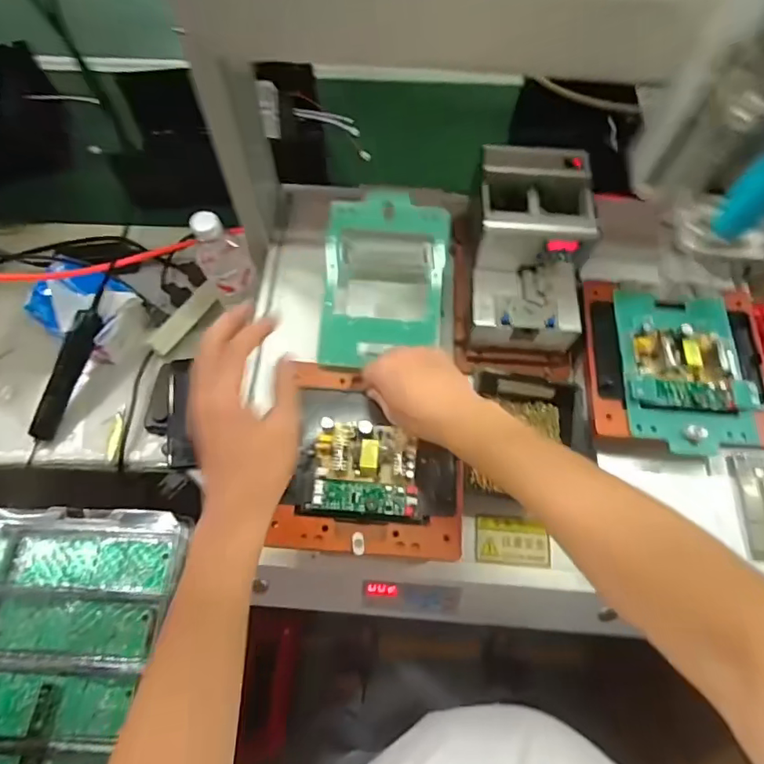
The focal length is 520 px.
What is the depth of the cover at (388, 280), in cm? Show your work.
Edge pixels: (368, 192), (368, 363)
True size parallel to the image plane ≈ 19.2 cm
Apparent size = 363 − 192 = 171 px
Depth = focal length × true size / apparent size = 520 × 19.2 / 171 = 58.4 cm
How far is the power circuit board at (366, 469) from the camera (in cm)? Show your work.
Edge pixels: (299, 468), (416, 468)
True size parallel to the image plane ≈ 11.7 cm
Apparent size = 416 − 299 = 117 px
Depth = focal length × true size / apparent size = 520 × 11.7 / 117 = 52.0 cm
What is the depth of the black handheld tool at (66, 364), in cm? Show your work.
Edge pixels: (110, 264), (42, 441)
True size parallel to the image plane ≈ 28.3 cm
Apparent size = √((110 − 42)² + (441 − 264)²) = 190 px
Depth = focal length × true size / apparent size = 520 × 28.3 / 190 = 77.5 cm
